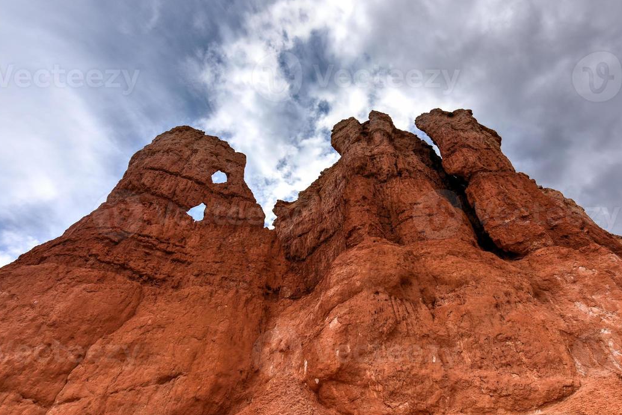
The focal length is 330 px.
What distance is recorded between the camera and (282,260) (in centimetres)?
2757

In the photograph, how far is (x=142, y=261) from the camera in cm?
2315

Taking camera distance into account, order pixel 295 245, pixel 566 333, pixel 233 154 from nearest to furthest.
pixel 566 333, pixel 295 245, pixel 233 154

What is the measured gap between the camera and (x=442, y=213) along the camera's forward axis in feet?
77.6

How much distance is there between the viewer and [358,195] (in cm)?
2542

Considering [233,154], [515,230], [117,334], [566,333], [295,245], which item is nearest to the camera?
[566,333]

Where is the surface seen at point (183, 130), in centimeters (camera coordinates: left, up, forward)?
(1278, 750, 3431)

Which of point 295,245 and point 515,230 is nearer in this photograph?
point 515,230

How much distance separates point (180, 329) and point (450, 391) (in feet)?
48.9

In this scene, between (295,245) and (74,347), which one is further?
(295,245)

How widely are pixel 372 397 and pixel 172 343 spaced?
1141 cm

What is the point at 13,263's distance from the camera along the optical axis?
22.0m

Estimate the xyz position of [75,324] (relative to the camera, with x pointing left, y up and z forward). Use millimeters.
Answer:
(13135, -6619, 18337)

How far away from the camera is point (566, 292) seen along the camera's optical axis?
58.3ft

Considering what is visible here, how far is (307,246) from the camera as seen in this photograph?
27.7 m

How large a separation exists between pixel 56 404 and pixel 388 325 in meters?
16.3

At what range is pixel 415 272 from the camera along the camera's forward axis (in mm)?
19238

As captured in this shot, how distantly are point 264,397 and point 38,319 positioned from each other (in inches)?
523

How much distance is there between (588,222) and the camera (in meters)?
24.3

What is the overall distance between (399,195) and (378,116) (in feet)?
36.7

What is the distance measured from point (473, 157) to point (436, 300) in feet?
48.8

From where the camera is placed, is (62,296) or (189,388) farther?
(62,296)

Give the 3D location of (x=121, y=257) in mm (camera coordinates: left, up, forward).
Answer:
(12957, -3561, 22837)
